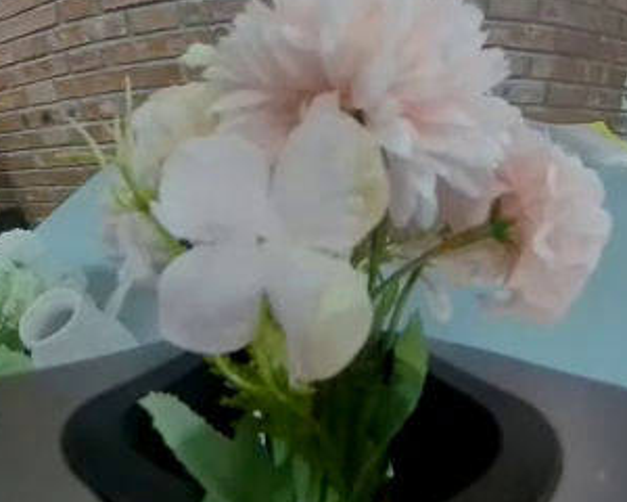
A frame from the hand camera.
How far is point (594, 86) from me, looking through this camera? About 517 mm
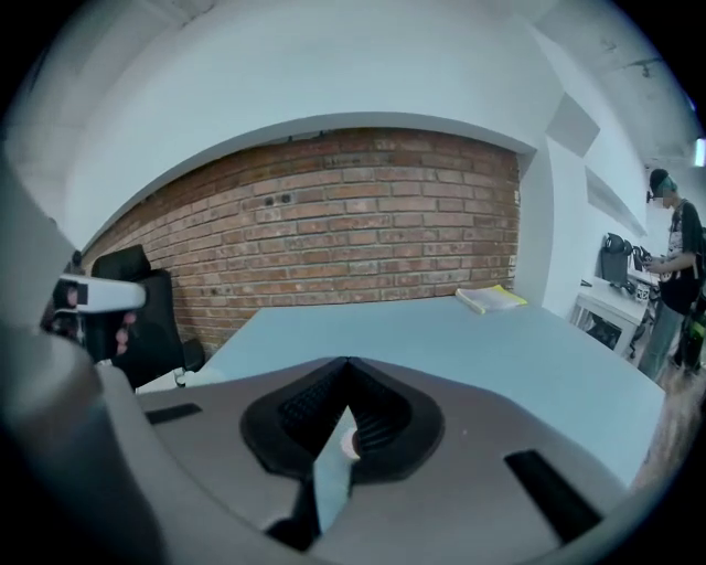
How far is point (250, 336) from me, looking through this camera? About 493 mm
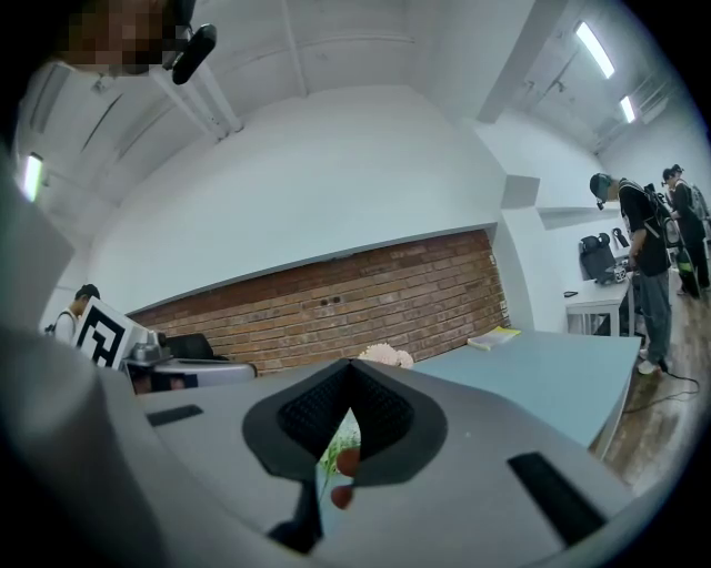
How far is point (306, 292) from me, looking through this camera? About 928 mm
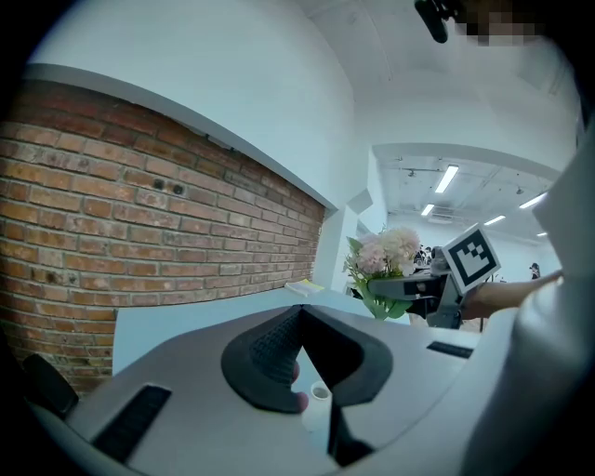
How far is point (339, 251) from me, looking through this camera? About 1159 mm
